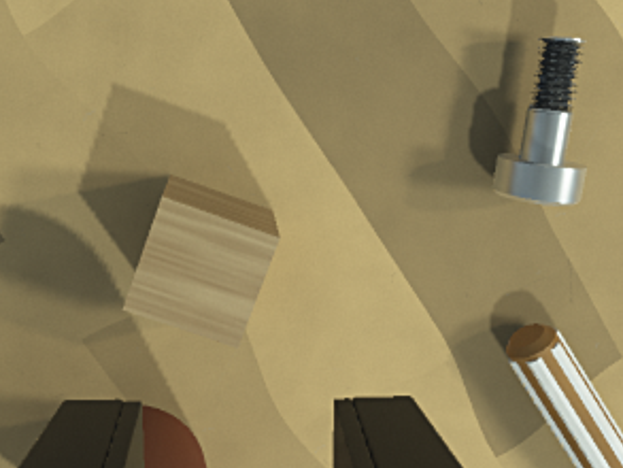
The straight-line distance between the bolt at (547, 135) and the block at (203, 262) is 13cm.
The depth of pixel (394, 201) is 31cm.
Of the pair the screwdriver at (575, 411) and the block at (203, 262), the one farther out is the screwdriver.
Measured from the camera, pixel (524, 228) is 31cm away.
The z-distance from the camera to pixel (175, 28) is 28cm.
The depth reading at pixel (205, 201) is 27cm.
